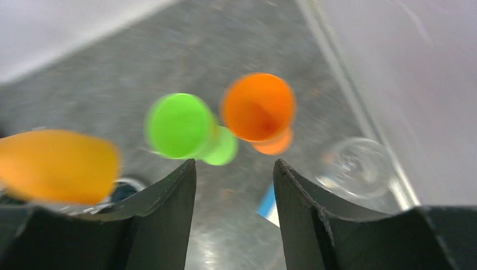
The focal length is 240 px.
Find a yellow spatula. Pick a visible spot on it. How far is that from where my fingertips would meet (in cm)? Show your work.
Where the fingertips would meet: at (234, 163), depth: about 15.0 cm
Yellow spatula: at (60, 164), depth: about 23.6 cm
Forward = object depth - fingertip depth = 23.6 - 15.0 = 8.6 cm
Right of the fingertips: about -17.2 cm
Down from the fingertips: about 1.1 cm
Straight-line distance = sqrt(forward^2 + right^2 + down^2) = sqrt(8.6^2 + (-17.2)^2 + 1.1^2) = 19.3 cm
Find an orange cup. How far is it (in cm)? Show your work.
Position in the image: (259, 104)
Opposite edges: (221, 109), (294, 116)
Size in the image = sqrt((294 - 221)^2 + (116 - 109)^2) = 73 px
Actual size: about 8.5 cm
Distance from the camera = focal length * actual size / size in the image = 240 * 8.5 / 73 = 27.9 cm
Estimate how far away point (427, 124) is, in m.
0.314
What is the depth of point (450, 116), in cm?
27.0
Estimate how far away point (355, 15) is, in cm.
38.9
